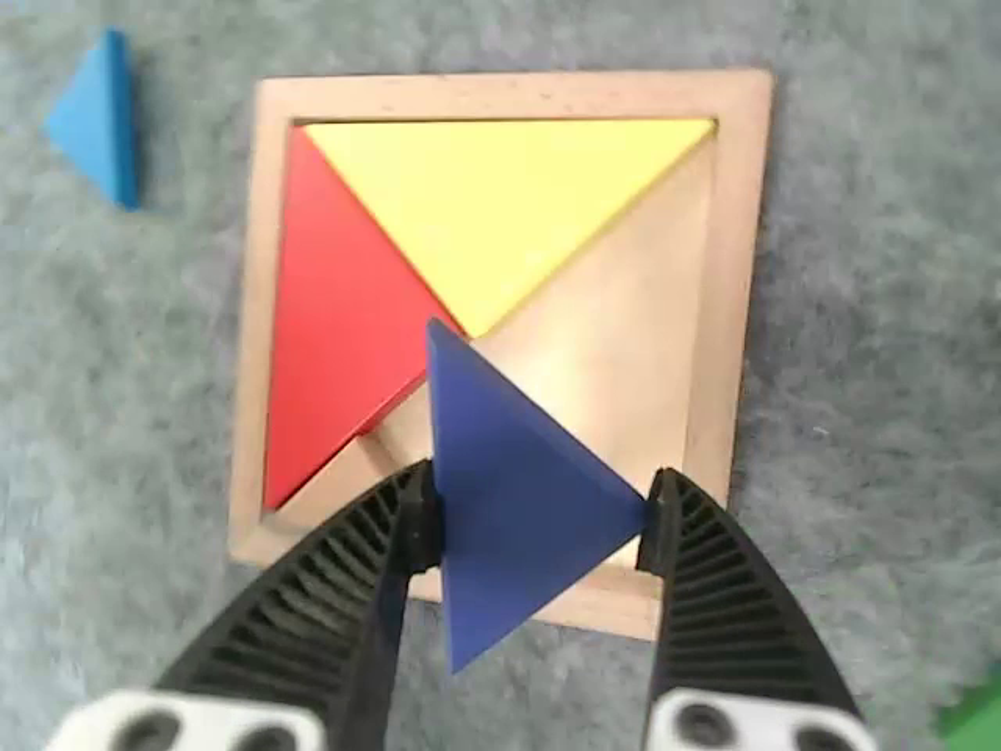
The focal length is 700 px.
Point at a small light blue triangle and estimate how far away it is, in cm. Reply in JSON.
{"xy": [102, 118], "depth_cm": 19.0}
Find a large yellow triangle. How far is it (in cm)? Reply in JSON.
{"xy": [509, 194], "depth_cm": 16.2}
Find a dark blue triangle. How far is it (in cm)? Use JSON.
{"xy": [509, 501], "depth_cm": 11.4}
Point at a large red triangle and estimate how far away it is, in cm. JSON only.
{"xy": [330, 335], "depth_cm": 17.5}
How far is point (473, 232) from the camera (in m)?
0.164
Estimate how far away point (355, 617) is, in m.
0.088
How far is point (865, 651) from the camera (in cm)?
14.7
